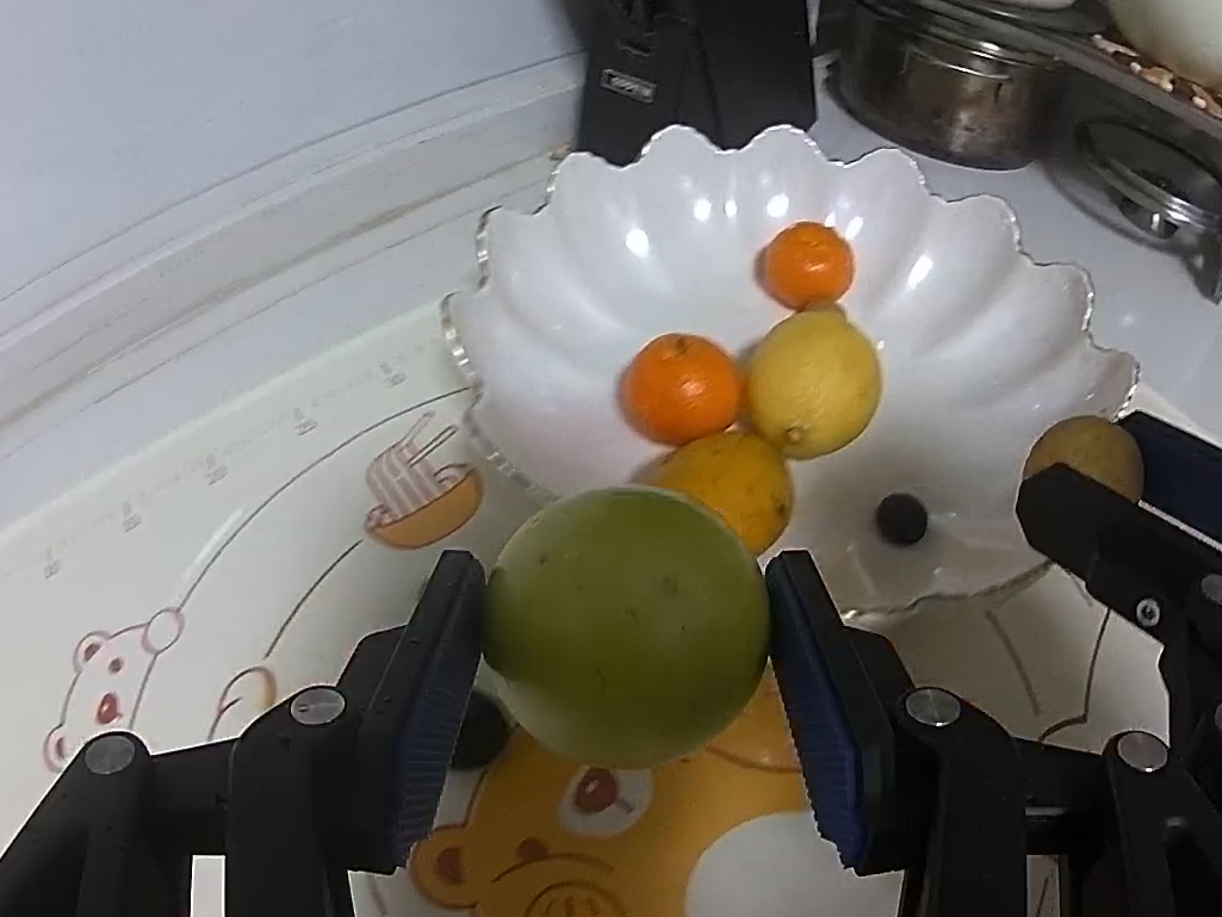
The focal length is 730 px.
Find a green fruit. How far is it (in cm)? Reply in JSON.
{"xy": [628, 618], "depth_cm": 9.8}
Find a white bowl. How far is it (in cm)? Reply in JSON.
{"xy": [634, 253], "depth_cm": 37.1}
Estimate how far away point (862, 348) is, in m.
0.278
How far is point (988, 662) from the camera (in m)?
0.242
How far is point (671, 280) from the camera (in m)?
0.376
